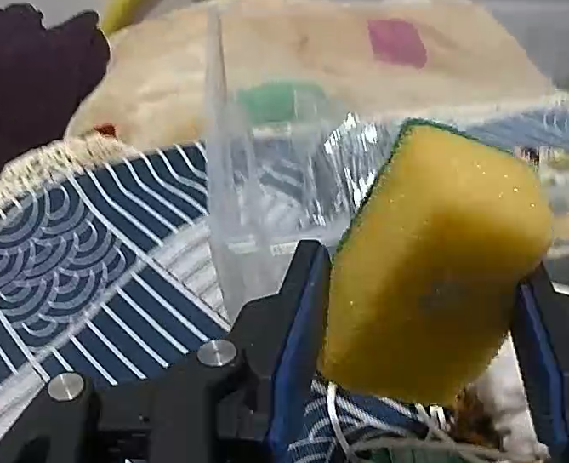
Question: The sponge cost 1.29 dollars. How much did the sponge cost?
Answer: The sponge cost 1.29 dollars.

Question: Report the depth value at the spot at (525, 197). Report lengths in cm. Use a full sentence.
Answer: Measured from the camera, the spot at (525, 197) is 9.5 cm away.

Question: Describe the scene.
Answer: A black gripper with blue-lined fingers holds a yellow sponge with a green edge. Behind it is a clear plastic container on navy and white patterned fabric. Pale fabric with coloured patches and a dark purple item are in the background.

Question: Is the point seen at (332, 48) less than 42 cm away from where the picture was taken? (Y/N)
Answer: Y

Question: Distance of the spot at (55, 43) from camera < 36 cm? (Y/N)
Answer: N

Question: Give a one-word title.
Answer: Sponge

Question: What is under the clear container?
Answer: The clear container is on navy and white patterned fabric.

